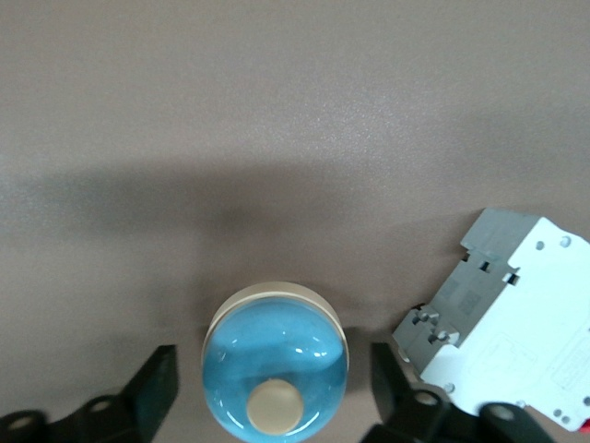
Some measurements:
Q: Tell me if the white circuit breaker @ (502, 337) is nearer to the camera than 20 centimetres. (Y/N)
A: Y
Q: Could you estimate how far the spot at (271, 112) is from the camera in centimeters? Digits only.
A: 14.7
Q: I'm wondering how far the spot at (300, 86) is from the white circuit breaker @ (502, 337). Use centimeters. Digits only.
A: 12.4
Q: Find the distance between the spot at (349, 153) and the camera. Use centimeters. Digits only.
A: 15.1
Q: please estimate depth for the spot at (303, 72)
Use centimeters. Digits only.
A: 14.5
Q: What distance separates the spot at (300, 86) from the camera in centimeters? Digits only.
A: 14.6
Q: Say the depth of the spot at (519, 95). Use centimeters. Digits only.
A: 15.0
